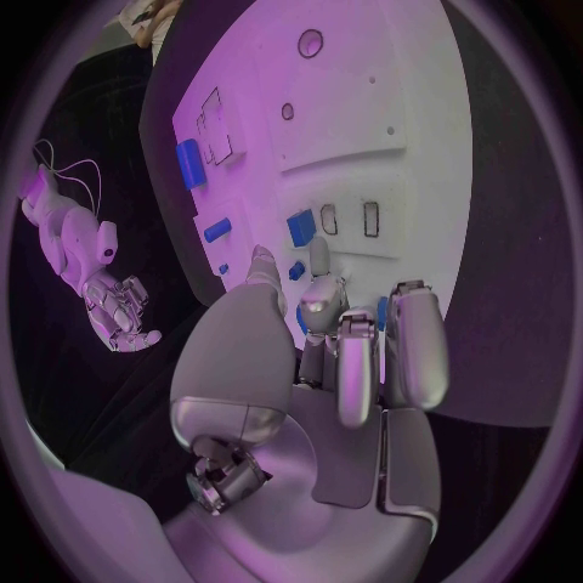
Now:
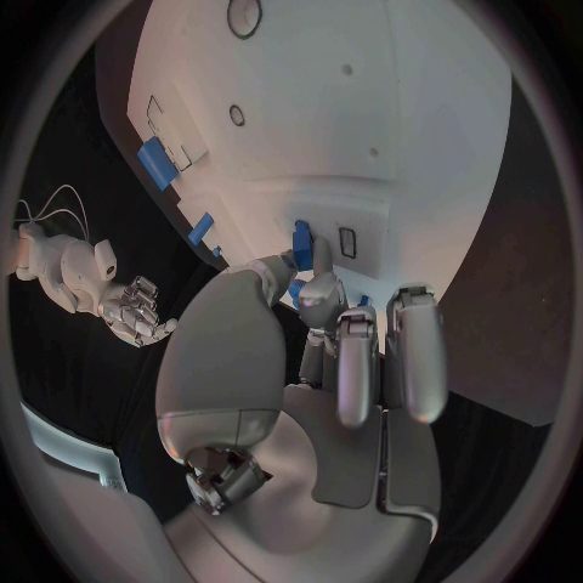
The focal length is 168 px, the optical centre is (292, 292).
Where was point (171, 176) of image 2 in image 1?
[199, 180]
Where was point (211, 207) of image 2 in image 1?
[232, 212]
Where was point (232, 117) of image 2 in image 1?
[283, 113]
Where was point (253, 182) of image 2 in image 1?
[284, 178]
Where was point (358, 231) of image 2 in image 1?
[382, 203]
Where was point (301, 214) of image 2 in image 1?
[329, 196]
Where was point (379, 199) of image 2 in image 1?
[396, 174]
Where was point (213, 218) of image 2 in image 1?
[231, 223]
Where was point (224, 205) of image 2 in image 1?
[245, 212]
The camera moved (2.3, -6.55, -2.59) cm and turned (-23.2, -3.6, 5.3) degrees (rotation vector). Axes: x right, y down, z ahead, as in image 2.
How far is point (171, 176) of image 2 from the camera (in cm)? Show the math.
Same point in image 1: (199, 180)
Lens distortion: too large to triangulate
Depth ≈ 17.0 cm
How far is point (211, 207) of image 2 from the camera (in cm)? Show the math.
Same point in image 1: (232, 212)
Lens distortion: too large to triangulate
Depth ≈ 18.0 cm
